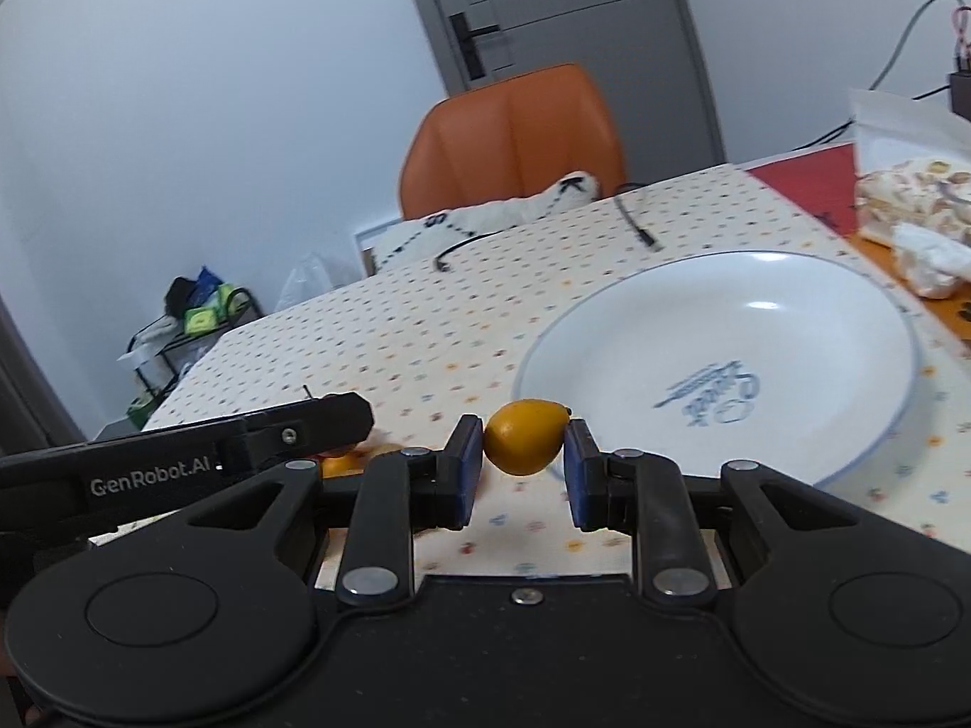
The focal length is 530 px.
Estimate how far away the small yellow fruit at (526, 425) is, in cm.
13.9
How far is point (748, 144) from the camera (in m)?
1.59
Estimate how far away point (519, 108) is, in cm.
100.2
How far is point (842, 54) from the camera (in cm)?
89.9
